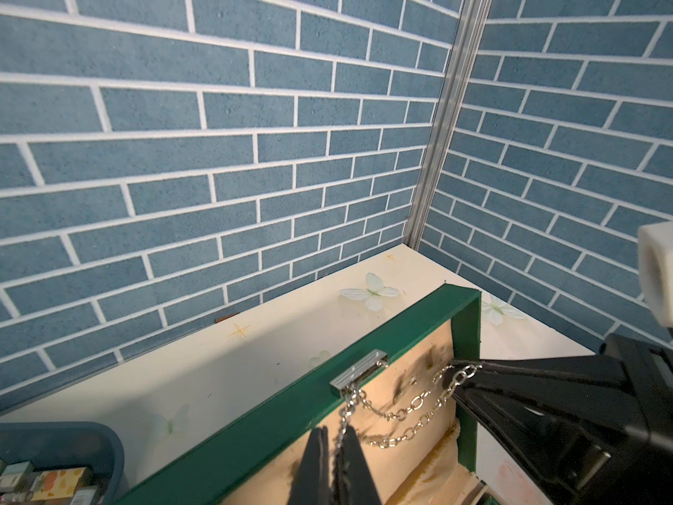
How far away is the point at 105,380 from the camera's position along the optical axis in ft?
1.09

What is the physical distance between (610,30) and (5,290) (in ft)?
2.52

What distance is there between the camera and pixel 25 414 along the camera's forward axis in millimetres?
297

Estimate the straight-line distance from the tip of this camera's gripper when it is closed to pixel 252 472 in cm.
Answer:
3.7

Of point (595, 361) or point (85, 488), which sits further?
point (85, 488)

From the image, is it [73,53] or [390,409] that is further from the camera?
[73,53]

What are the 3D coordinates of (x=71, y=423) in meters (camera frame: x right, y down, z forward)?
(-0.230, 0.138, 0.232)

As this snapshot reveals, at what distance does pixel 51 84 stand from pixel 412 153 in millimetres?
538

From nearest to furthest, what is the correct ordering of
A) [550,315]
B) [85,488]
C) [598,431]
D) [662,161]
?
[598,431] → [85,488] → [662,161] → [550,315]

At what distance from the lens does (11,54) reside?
21.2 cm

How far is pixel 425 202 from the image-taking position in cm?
66.9

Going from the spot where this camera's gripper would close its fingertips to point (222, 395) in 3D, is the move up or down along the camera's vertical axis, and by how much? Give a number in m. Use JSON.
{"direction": "down", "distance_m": 0.107}

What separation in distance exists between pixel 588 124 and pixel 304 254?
48.5cm

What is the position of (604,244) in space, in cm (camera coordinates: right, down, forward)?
(43.4, -1.1, 46.5)

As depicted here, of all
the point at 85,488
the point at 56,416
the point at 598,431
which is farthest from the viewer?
the point at 56,416

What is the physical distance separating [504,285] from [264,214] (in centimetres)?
51.0

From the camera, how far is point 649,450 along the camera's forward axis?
10.4 centimetres

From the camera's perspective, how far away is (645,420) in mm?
110

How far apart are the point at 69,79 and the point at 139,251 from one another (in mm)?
159

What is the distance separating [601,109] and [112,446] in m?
0.71

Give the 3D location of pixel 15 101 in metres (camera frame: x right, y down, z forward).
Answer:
(-0.246, -0.108, 0.221)

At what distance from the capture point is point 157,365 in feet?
1.17

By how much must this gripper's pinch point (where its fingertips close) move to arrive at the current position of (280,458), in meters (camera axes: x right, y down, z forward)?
(-0.023, 0.025, 0.023)

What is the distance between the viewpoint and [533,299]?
565 mm

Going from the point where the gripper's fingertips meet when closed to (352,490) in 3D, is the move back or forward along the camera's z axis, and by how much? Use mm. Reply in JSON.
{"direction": "back", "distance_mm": 30}

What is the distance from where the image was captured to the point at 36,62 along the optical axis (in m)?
0.22

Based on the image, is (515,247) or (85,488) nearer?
(85,488)
